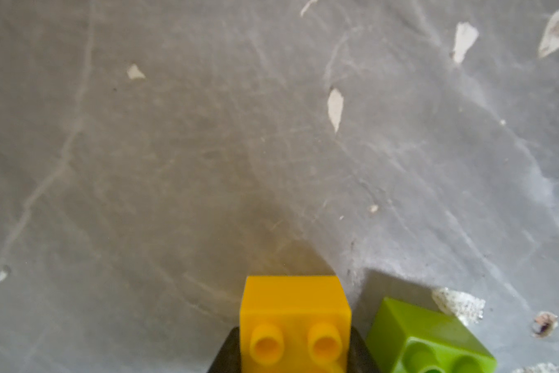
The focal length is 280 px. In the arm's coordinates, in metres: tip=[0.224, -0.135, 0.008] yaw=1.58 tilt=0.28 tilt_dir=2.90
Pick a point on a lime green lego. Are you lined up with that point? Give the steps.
Lime green lego: pixel (435, 364)
Going straight down, the gripper lands at: (289, 343)
Error right in the image ~ 0.040 m
Error up in the image ~ 0.006 m (measured in the arm's xy plane; from this camera angle, the point appears below the landing spot)
Image right, in the arm's axes = (cos(yaw), sin(yaw)) = (cos(1.58), sin(1.58)) = (-0.009, 1.000)
Image up, in the arm's axes = (-sin(yaw), cos(yaw)) = (-1.000, -0.009)
Move = error right * image right + error up * image up = 0.040 * (-0.009, 1.000) + 0.006 * (-1.000, -0.009) = (-0.006, 0.040) m
Target = tip + move = (0.224, -0.135) + (-0.006, 0.040) = (0.218, -0.095) m
Length of the move = sqrt((-0.006)**2 + 0.040**2) = 0.040 m
Lined up (within 0.02 m)? 0.040 >= 0.02, so no
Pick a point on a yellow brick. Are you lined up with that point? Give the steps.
Yellow brick: pixel (296, 315)
Going straight down, the gripper lands at: (289, 343)
Error right in the image ~ 0.001 m
Error up in the image ~ 0.019 m
Image right, in the arm's axes = (cos(yaw), sin(yaw)) = (cos(1.58), sin(1.58)) = (-0.009, 1.000)
Image up, in the arm's axes = (-sin(yaw), cos(yaw)) = (-1.000, -0.009)
Move = error right * image right + error up * image up = 0.001 * (-0.009, 1.000) + 0.019 * (-1.000, -0.009) = (-0.019, 0.001) m
Target = tip + move = (0.224, -0.135) + (-0.019, 0.001) = (0.205, -0.134) m
Length of the move = sqrt((-0.019)**2 + 0.001**2) = 0.019 m
Lined up (within 0.02 m)? 0.019 < 0.02, so yes
